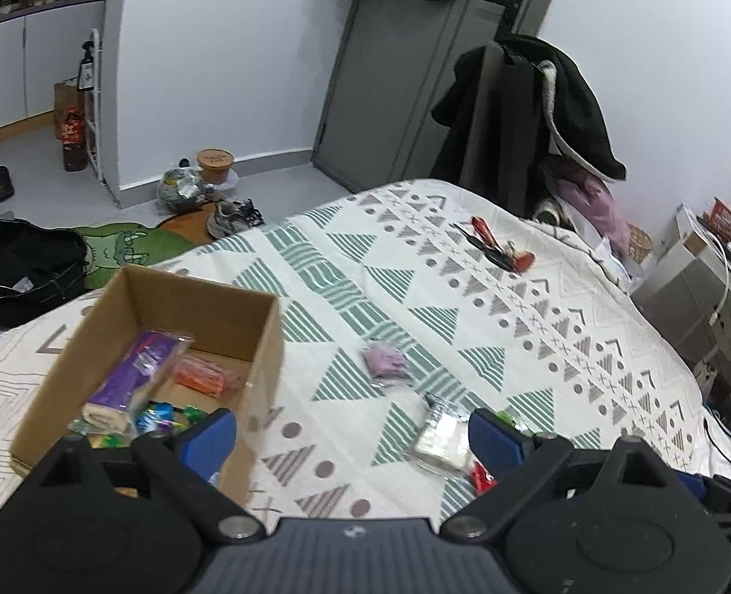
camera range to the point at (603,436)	0.41m.
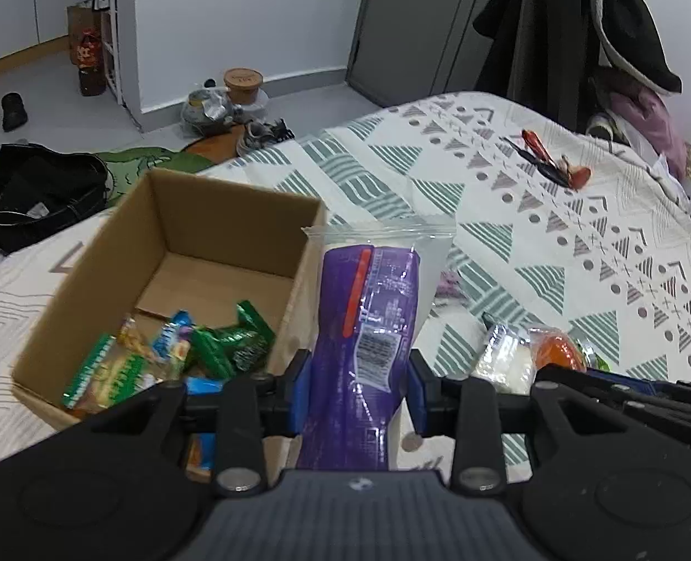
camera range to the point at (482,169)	0.54m.
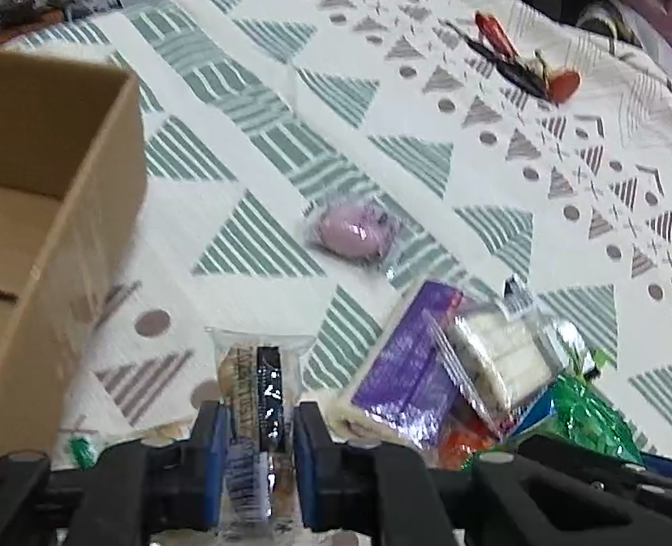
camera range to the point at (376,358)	0.30m.
